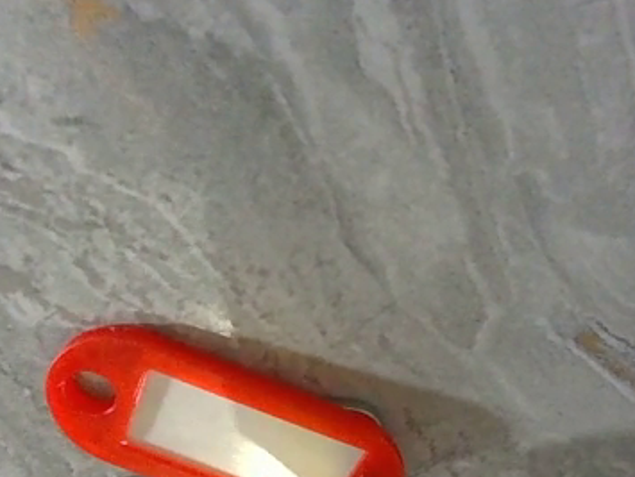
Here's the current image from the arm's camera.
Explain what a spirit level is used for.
A spirit level is used to check whether a surface is perfectly horizontal or vertical.

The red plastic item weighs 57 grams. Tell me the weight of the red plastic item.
The red plastic item weighs 57 grams.

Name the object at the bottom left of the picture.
It is a red plastic key tag with a blank label window.

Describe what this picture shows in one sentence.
A red plastic key tag with a pale label window lies on a grey, stone-patterned surface.

Guess how far the point at <211, 431> is from the lens.
3.7 inches.

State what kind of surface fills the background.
A grey, stone-patterned surface

